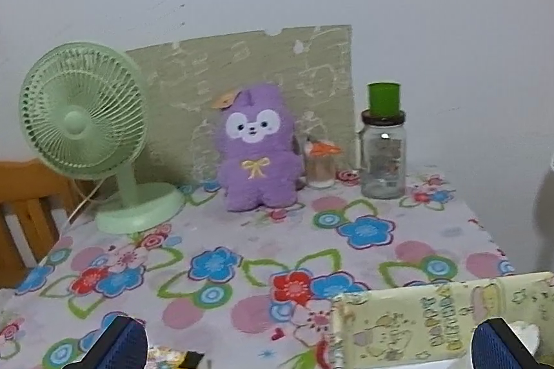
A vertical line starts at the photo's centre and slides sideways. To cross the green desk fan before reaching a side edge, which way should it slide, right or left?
Left.
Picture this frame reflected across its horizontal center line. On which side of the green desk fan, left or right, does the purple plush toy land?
Right.
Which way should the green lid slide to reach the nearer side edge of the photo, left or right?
Right.
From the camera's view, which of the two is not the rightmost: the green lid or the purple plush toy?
The purple plush toy.
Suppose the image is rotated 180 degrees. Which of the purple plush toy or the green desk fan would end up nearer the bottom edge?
The green desk fan.
